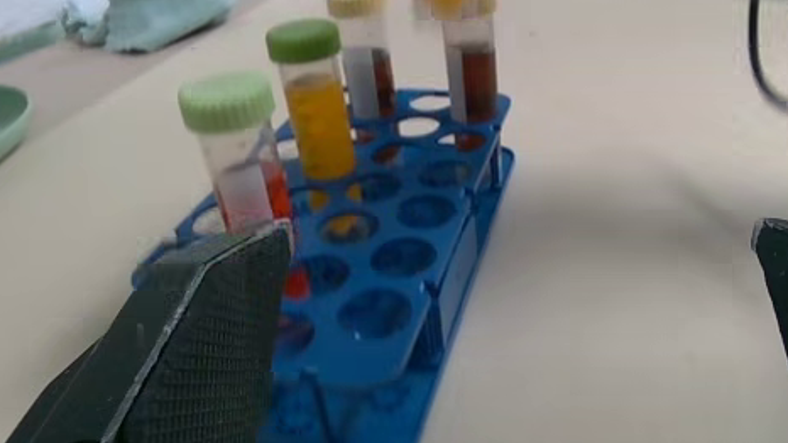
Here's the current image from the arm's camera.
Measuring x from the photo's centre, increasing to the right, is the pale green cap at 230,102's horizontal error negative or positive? negative
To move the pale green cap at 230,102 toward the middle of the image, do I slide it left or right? right
